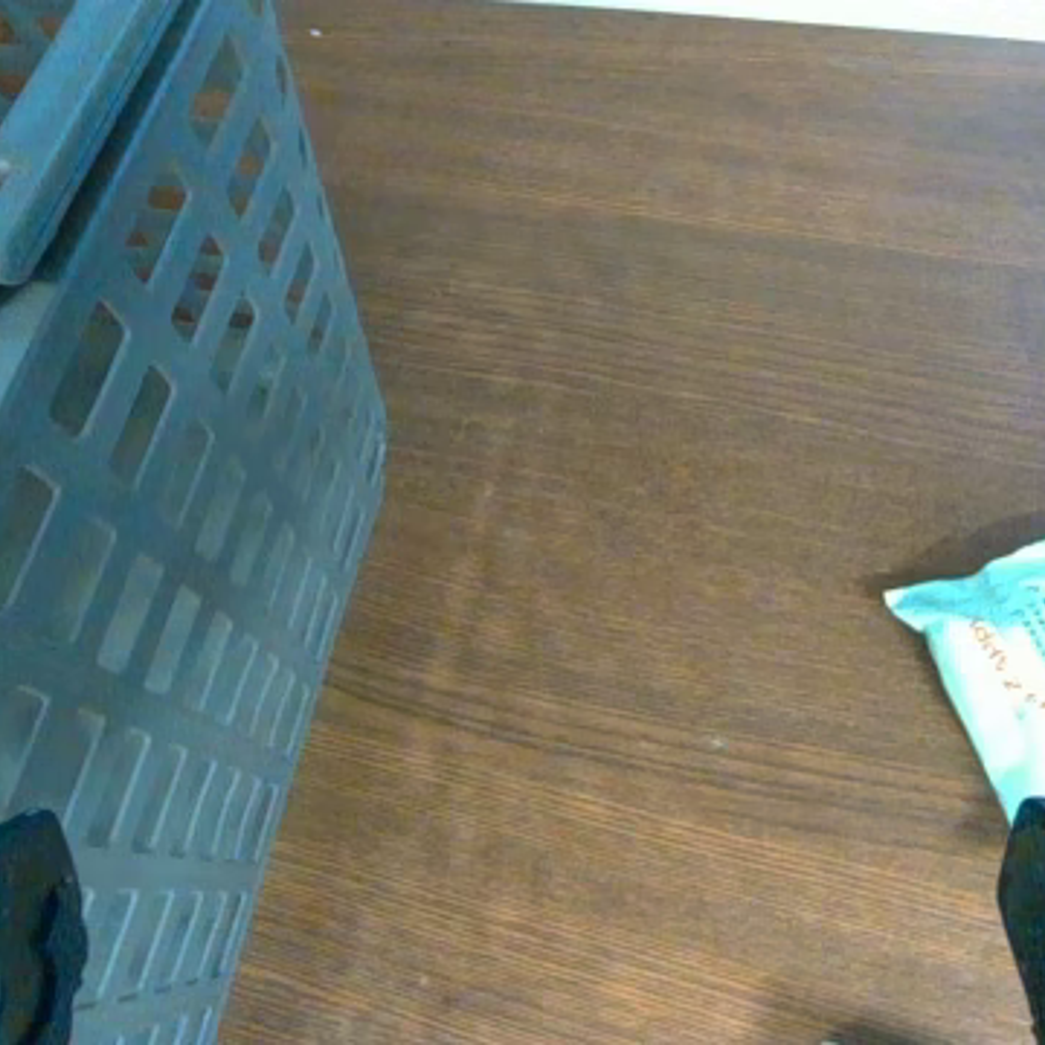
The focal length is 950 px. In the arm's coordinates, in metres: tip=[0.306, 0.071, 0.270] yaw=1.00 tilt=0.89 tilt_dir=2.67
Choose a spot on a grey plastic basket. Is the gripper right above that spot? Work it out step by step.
Grey plastic basket: pixel (62, 625)
Where the gripper would land: (636, 932)
Error right in the picture ≈ -0.107 m
Error up in the picture ≈ 0.051 m
Picture right, in the arm's axes = (cos(yaw), sin(yaw)) = (cos(1.00), sin(1.00)) = (0.540, 0.841)
Picture up, in the arm's axes = (-sin(yaw), cos(yaw)) = (-0.841, 0.540)
Move = error right · picture right + error up · picture up = -0.107 · (0.540, 0.841) + 0.051 · (-0.841, 0.540) = (-0.101, -0.062) m
Target = tip + move = (0.306, 0.071) + (-0.101, -0.062) = (0.205, 0.009) m
Length of the move = √((-0.101)² + (-0.062)²) = 0.119 m
Lined up (within 0.02 m)? 0.119 ≥ 0.02, so no
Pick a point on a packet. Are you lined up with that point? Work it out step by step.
Packet: pixel (1043, 666)
Where the gripper would land: (636, 932)
Error right in the picture ≈ 0.152 m
Error up in the picture ≈ 0.088 m
Picture right, in the arm's axes = (cos(yaw), sin(yaw)) = (cos(1.00), sin(1.00)) = (0.540, 0.841)
Picture up, in the arm's axes = (-sin(yaw), cos(yaw)) = (-0.841, 0.540)
Move = error right · picture right + error up · picture up = 0.152 · (0.540, 0.841) + 0.088 · (-0.841, 0.540) = (0.008, 0.175) m
Target = tip + move = (0.306, 0.071) + (0.008, 0.175) = (0.314, 0.246) m
Length of the move = √(0.008² + 0.175²) = 0.175 m
Lined up (within 0.02 m)? 0.175 ≥ 0.02, so no
